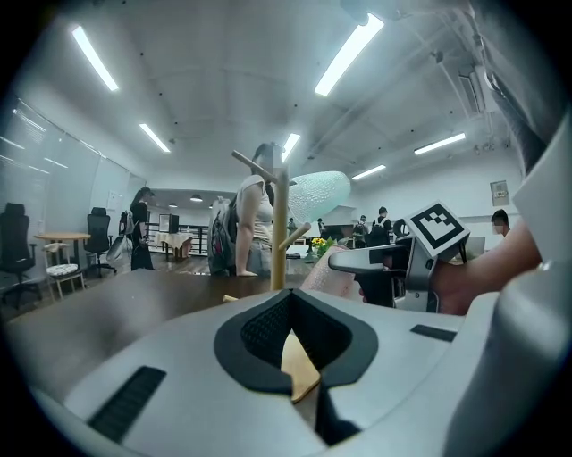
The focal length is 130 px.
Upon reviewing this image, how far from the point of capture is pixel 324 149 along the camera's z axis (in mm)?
3590

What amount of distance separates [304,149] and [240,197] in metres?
3.863

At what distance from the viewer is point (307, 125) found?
2843 mm

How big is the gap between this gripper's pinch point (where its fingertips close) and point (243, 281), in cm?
55.1

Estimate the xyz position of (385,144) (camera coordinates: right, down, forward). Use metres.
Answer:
(2.645, -2.190, 2.823)

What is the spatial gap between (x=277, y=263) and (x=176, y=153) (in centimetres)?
526.9

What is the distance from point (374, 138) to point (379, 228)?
2657 millimetres

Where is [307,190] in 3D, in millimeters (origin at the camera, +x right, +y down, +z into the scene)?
(30, -53, 198)

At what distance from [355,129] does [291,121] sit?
60.82 inches

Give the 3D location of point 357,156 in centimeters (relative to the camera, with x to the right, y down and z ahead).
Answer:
(220.6, -215.1, 366.7)

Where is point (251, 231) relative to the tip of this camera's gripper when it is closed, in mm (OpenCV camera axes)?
(-189, -21, 562)

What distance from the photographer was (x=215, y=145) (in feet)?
11.523

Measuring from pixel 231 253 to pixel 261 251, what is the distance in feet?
0.549

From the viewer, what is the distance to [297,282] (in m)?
0.598

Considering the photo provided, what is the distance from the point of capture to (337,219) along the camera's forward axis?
226.35 inches

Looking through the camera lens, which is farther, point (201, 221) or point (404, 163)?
point (201, 221)

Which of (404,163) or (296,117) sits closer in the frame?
(296,117)

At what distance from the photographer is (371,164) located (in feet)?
12.741

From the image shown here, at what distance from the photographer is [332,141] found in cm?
319.1

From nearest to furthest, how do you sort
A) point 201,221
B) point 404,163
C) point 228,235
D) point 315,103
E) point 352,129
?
1. point 228,235
2. point 315,103
3. point 352,129
4. point 404,163
5. point 201,221

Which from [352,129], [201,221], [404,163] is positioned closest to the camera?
[352,129]

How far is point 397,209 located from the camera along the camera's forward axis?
3.899 m

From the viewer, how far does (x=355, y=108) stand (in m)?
2.036

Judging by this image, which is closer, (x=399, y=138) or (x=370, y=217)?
(x=399, y=138)

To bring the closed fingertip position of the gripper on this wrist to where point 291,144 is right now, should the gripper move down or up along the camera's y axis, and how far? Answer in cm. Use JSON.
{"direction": "up", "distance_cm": 173.8}

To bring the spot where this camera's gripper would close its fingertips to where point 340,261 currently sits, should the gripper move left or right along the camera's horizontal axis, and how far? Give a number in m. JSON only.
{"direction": "right", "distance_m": 0.066}

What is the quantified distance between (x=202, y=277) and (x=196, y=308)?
28.2 centimetres
